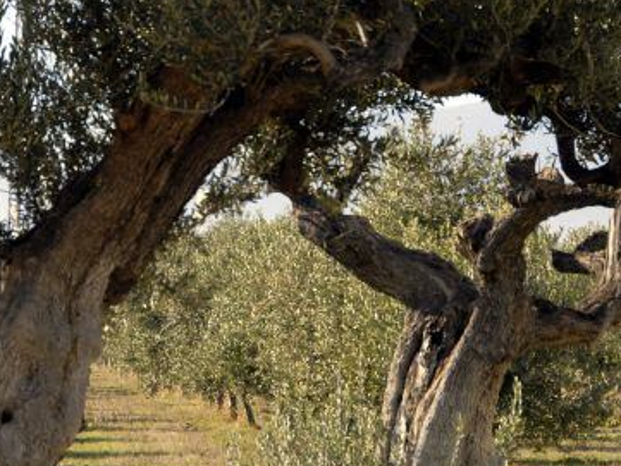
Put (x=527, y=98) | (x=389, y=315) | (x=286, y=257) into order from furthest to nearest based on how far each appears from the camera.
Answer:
(x=286, y=257), (x=389, y=315), (x=527, y=98)

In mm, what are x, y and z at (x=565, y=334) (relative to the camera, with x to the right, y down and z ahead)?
(3316, 1323, 15255)

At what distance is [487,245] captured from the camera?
15.0 meters

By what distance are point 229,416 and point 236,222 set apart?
576 inches

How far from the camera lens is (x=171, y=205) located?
11.4 metres

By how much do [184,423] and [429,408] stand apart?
1617 inches

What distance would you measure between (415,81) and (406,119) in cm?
291

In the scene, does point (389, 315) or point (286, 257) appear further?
point (286, 257)

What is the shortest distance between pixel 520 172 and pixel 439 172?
17.9m

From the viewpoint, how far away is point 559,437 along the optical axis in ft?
101

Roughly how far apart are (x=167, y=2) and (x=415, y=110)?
5174 mm

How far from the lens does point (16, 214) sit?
11958 mm

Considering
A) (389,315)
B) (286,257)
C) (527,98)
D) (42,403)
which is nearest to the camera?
(42,403)

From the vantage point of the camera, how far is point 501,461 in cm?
1510

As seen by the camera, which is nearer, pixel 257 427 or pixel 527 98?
pixel 527 98

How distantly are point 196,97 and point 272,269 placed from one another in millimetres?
28988

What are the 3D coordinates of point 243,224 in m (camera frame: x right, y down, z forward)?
(-3.72, -0.48, 63.97)

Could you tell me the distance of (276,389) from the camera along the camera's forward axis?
35.7 metres

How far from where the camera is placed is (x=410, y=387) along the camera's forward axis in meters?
15.5

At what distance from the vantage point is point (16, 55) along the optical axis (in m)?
11.2

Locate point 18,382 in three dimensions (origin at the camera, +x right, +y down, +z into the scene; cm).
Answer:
(-269, 138, 1056)

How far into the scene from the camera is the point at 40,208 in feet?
39.5

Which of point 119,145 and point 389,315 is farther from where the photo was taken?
point 389,315
